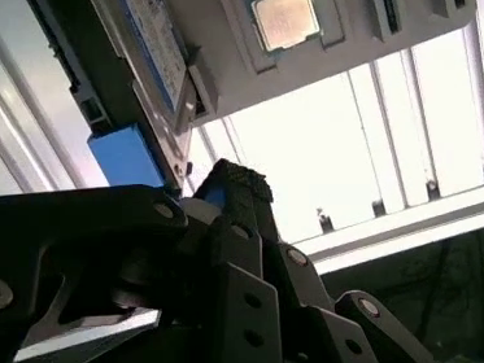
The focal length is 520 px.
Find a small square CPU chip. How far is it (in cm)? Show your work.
Location: (280, 8)
Edge pixels: (257, 24), (312, 6)
Apparent size = sqrt((312 - 257)**2 + (24 - 6)**2) = 58 px
Real size ~ 3.3 cm
Depth = focal length * real size / apparent size = 520 * 3.3 / 58 = 29.6 cm
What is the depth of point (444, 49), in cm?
32.3
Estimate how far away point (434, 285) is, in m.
1.41
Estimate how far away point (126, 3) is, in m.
0.21
